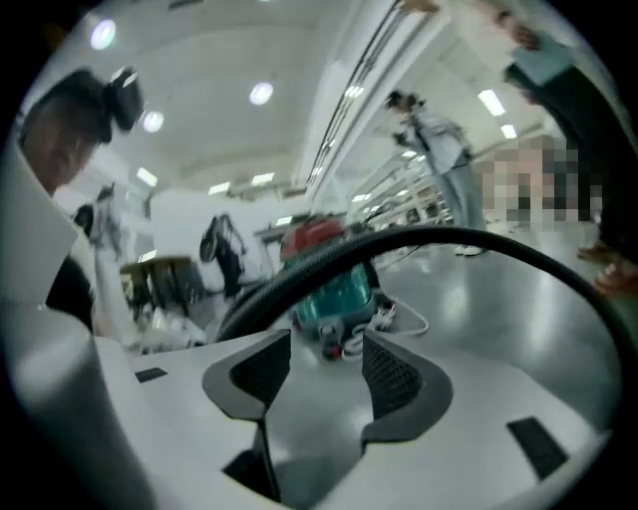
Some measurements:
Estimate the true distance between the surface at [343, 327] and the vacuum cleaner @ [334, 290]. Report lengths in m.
The segment joining the surface at [343, 327] and the vacuum cleaner @ [334, 290] has a length of 0.118m.

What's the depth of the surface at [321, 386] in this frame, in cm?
The range from the camera to the surface at [321, 386] is 29.5cm.

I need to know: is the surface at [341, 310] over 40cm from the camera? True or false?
True.

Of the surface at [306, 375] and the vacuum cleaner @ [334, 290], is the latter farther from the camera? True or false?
True.

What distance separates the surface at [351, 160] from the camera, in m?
From where the picture was taken, the surface at [351, 160] is about 3.237m away.

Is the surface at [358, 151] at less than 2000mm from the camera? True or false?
False.

